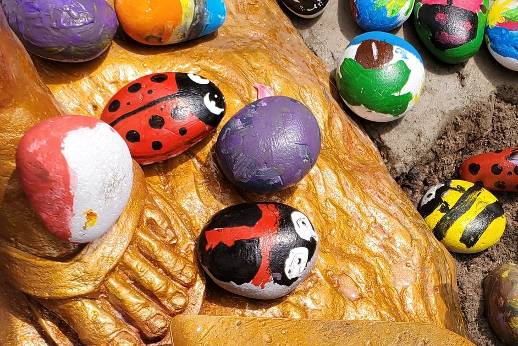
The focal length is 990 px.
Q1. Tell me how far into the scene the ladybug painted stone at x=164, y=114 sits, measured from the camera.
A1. 74.9 centimetres

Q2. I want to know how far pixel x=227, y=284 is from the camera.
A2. 74.0 centimetres

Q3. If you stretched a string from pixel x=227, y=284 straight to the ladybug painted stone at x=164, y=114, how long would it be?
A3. 13.7 centimetres

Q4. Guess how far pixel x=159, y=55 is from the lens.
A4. 82.8 centimetres

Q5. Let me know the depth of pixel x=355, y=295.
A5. 80.9 centimetres

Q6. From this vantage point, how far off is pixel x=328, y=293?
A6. 79.6 centimetres

